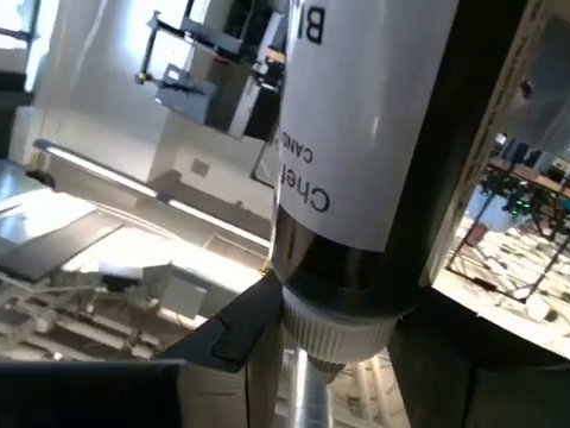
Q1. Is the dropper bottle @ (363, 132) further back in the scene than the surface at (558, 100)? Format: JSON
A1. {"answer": false}

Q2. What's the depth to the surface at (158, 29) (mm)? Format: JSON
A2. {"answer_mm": 3095}

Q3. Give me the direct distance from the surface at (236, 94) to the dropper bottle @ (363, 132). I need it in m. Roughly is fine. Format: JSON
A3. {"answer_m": 3.64}

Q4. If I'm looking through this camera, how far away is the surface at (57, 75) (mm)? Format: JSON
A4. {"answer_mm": 3436}

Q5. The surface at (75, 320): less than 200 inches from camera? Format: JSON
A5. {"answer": true}

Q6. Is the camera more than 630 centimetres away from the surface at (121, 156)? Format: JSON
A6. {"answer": false}

